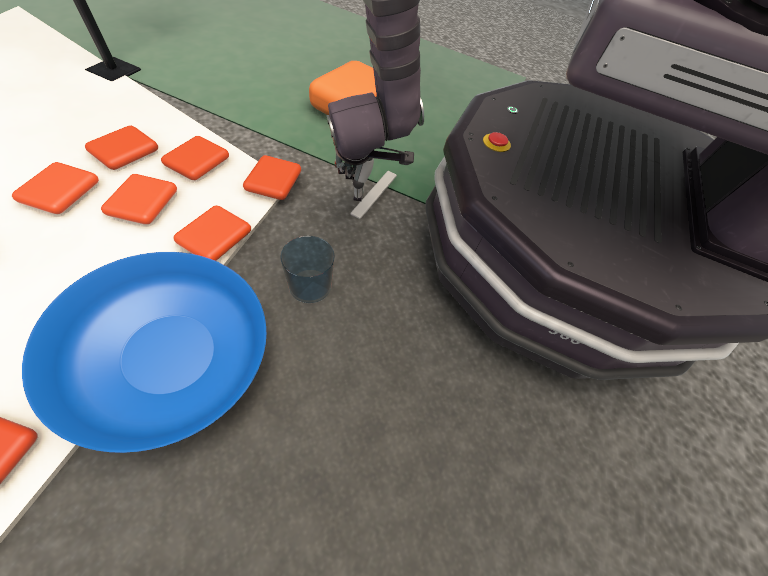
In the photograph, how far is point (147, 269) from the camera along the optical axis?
0.57 metres

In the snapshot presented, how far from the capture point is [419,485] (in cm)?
51.7

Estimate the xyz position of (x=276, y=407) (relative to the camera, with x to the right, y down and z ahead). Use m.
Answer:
(-0.171, 0.190, 0.550)

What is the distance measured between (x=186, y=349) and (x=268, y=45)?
1.09 meters

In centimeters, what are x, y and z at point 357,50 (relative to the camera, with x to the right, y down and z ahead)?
(-9.4, -83.8, 122.2)

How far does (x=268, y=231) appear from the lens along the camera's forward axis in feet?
2.43

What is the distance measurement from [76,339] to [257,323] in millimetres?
256

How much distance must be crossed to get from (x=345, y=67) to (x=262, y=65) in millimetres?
296

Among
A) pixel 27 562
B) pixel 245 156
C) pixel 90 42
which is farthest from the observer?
pixel 90 42

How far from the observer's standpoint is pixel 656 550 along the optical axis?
51.2 centimetres

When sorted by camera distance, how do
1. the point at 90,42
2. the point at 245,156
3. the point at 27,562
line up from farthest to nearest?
the point at 90,42 → the point at 245,156 → the point at 27,562

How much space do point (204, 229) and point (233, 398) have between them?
0.35 metres

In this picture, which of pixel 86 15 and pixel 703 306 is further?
pixel 86 15

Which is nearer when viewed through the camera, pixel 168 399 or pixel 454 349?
pixel 168 399

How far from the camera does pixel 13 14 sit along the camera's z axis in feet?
3.44

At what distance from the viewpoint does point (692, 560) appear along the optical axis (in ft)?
1.68

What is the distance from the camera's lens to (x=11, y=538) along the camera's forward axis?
42.8 centimetres

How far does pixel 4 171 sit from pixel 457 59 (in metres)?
1.35

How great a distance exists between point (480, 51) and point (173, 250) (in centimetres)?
135.4

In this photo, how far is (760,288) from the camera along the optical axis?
0.47 metres

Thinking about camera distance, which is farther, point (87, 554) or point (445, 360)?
point (445, 360)

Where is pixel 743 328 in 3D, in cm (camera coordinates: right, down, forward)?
(45.2, 5.1, 43.5)

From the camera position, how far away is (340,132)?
48.4 centimetres
